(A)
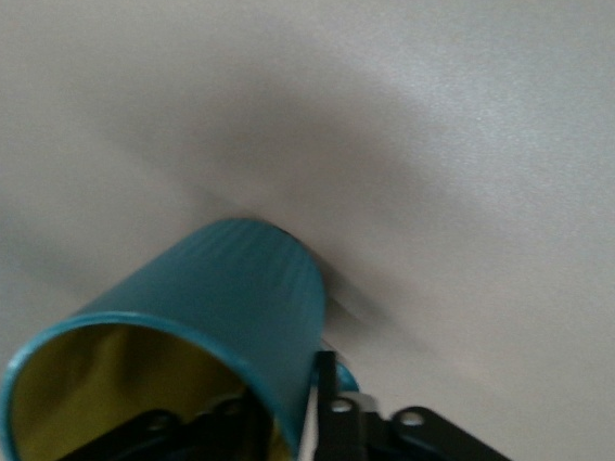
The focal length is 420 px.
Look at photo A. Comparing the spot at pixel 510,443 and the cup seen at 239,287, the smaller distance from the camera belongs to the cup seen at 239,287.
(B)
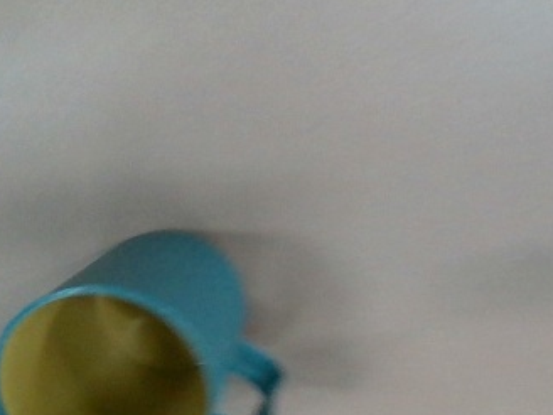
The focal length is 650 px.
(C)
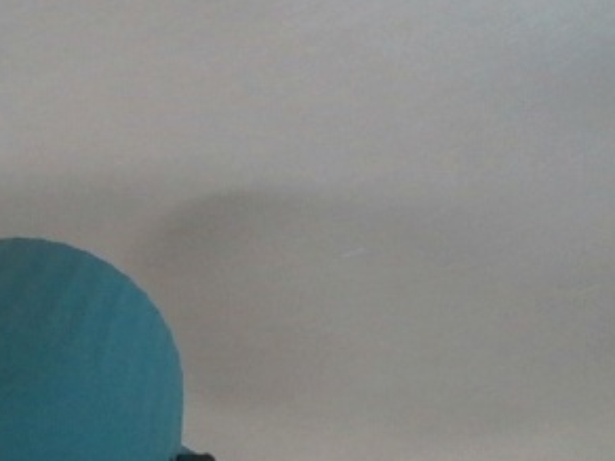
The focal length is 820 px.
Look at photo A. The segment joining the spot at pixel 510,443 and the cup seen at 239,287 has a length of 16.2 cm.
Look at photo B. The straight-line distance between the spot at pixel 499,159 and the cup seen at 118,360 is 20.2 cm.
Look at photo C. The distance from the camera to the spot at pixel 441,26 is 26.4 cm.
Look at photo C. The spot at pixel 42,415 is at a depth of 11.7 cm.
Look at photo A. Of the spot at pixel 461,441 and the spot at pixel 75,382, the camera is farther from the spot at pixel 75,382.
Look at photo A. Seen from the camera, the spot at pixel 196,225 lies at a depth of 18.9 cm.
